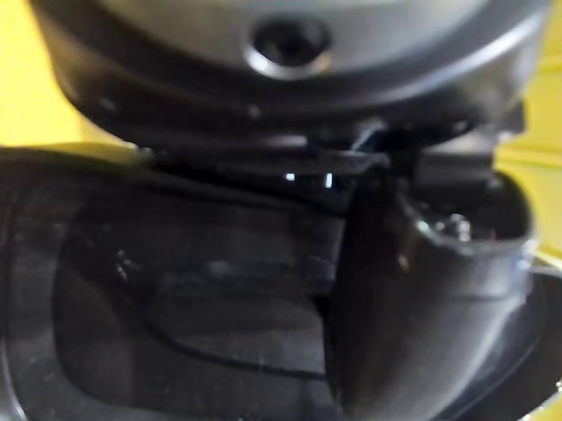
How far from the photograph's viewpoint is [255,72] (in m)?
0.04

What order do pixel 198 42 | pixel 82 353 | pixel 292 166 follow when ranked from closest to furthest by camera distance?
pixel 198 42 < pixel 292 166 < pixel 82 353

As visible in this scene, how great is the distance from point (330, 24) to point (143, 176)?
0.06 metres

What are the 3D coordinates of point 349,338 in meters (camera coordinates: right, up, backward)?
(0.013, -0.028, -0.063)

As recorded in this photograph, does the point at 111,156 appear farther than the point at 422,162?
Yes

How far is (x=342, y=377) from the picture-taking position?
6.8 centimetres

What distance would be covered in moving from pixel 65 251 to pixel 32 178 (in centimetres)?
2.2

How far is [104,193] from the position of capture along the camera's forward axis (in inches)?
2.99

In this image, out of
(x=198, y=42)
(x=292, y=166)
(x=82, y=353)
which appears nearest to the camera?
(x=198, y=42)

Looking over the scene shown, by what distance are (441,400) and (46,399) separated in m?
0.11

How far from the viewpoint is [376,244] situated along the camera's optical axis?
52 millimetres

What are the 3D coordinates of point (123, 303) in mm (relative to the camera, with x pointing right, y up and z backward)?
(-54, -25, -82)

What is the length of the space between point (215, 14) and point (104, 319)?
0.293 ft

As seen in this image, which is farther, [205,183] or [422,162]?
[205,183]

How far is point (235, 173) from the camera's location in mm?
74

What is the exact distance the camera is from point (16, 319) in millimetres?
70

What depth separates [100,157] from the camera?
2.85 inches

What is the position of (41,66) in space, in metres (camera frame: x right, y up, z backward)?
(-0.209, 0.132, -0.209)

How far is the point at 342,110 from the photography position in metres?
0.04

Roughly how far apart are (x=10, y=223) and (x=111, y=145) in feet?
0.11

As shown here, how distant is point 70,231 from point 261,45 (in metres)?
0.08

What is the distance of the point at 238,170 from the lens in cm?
7.3

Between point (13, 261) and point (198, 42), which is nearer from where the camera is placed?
point (198, 42)
